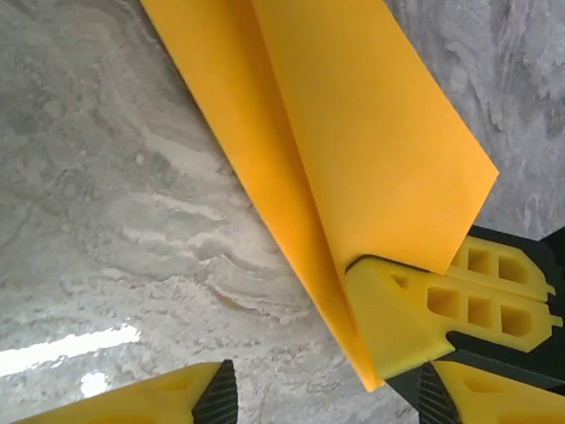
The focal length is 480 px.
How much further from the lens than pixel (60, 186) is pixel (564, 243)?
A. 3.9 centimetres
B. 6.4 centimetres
B.
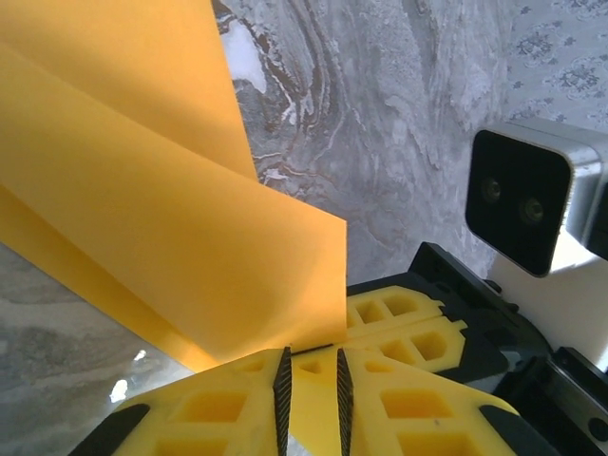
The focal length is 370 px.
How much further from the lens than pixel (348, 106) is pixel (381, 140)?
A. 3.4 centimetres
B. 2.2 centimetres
A.
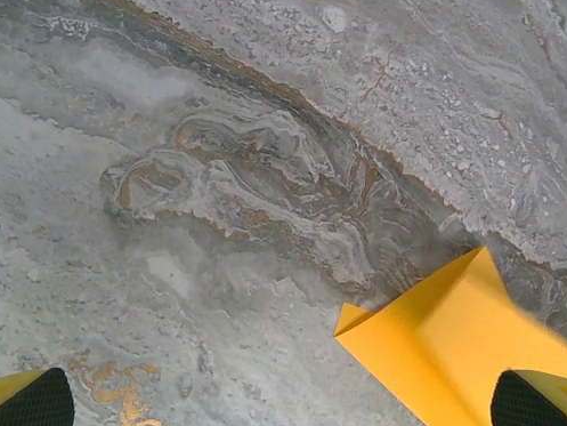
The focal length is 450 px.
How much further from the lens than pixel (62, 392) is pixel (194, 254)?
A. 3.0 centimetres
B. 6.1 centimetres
B.
